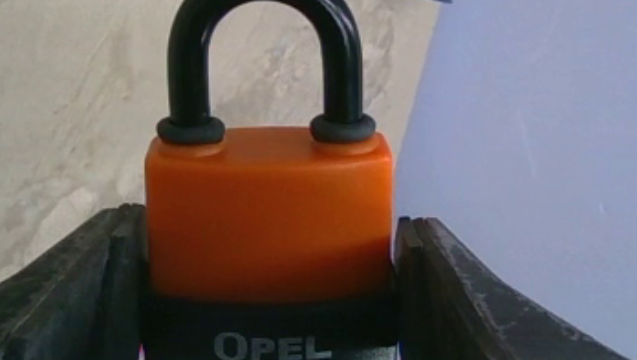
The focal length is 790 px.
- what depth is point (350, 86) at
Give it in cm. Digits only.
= 13.0
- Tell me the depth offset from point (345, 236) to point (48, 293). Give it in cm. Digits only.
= -3.4
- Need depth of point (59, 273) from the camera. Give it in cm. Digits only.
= 10.6
